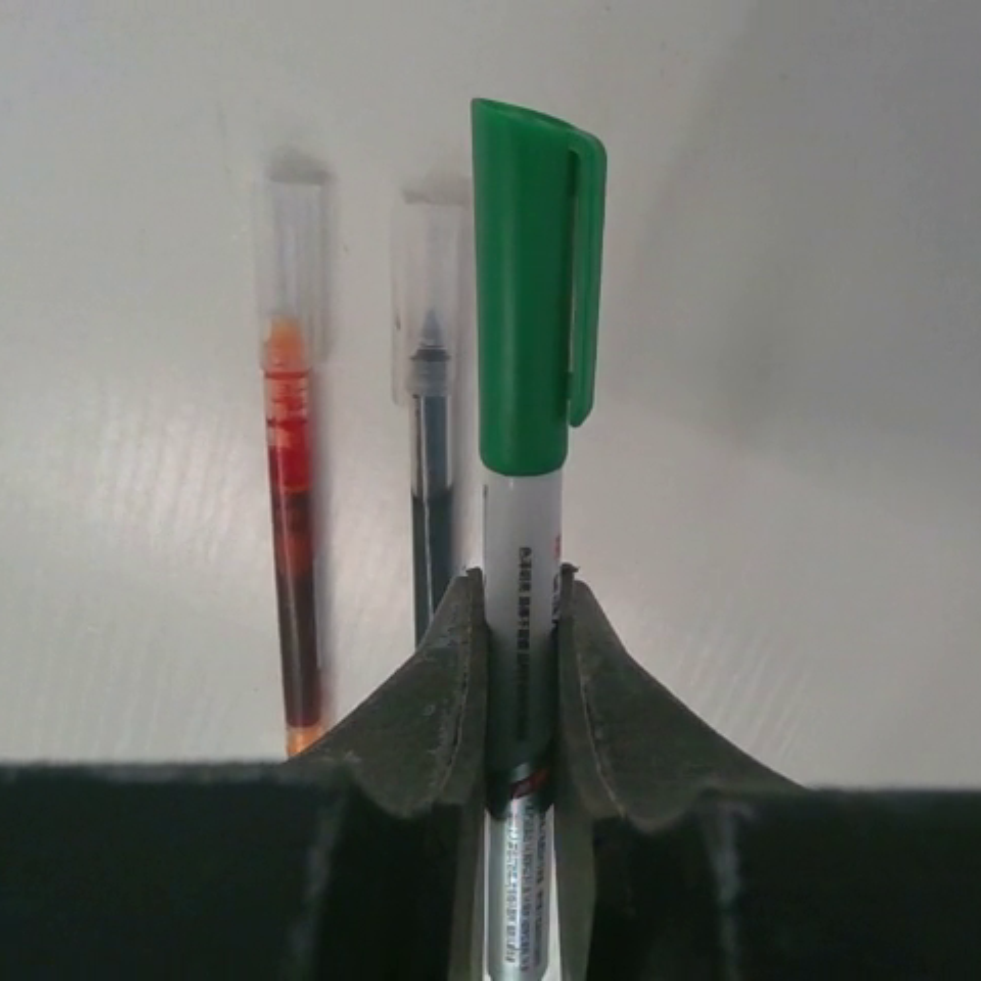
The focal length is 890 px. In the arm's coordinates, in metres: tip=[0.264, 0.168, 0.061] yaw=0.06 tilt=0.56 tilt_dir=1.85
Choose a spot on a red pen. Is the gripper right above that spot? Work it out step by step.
Red pen: pixel (291, 215)
Where the gripper would land: (561, 480)
Gap right in the picture ~ -0.060 m
Gap up in the picture ~ 0.058 m
Picture right, in the arm's axes = (cos(yaw), sin(yaw)) = (cos(0.06), sin(0.06)) = (0.998, 0.060)
Picture up, in the arm's axes = (-sin(yaw), cos(yaw)) = (-0.060, 0.998)
Move = gap right * picture right + gap up * picture up = -0.060 * (0.998, 0.060) + 0.058 * (-0.060, 0.998) = (-0.063, 0.054) m
Goal = tip + move = (0.264, 0.168) + (-0.063, 0.054) = (0.201, 0.222) m
Length of the move = sqrt((-0.063)**2 + 0.054**2) = 0.083 m
Lined up (within 0.02 m)? 0.083 >= 0.02, so no
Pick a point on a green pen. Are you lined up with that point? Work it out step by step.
Green pen: pixel (538, 158)
Where the gripper would land: (561, 480)
Gap right in the picture ~ 0.006 m, ignoring height (the point only appears left of the landing spot because of the viewpoint)
Gap up in the picture ~ 0.069 m
Picture right, in the arm's axes = (cos(yaw), sin(yaw)) = (cos(0.06), sin(0.06)) = (0.998, 0.060)
Picture up, in the arm's axes = (-sin(yaw), cos(yaw)) = (-0.060, 0.998)
Move = gap right * picture right + gap up * picture up = 0.006 * (0.998, 0.060) + 0.069 * (-0.060, 0.998) = (0.002, 0.069) m
Goal = tip + move = (0.264, 0.168) + (0.002, 0.069) = (0.266, 0.237) m
Length of the move = sqrt(0.002**2 + 0.069**2) = 0.069 m
Lined up (within 0.02 m)? 0.069 >= 0.02, so no
